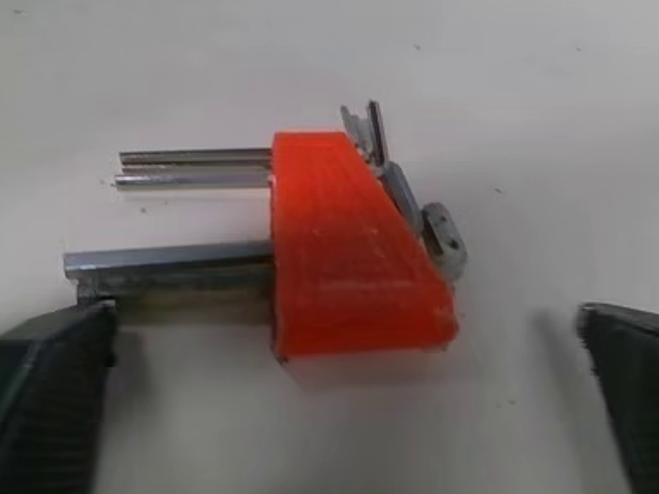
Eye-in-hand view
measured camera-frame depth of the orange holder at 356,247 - 0.102 m
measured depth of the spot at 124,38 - 0.137 m
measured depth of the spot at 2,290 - 0.098 m
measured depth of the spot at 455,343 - 0.109 m
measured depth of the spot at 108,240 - 0.106 m
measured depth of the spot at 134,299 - 0.101 m
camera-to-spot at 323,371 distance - 0.101 m
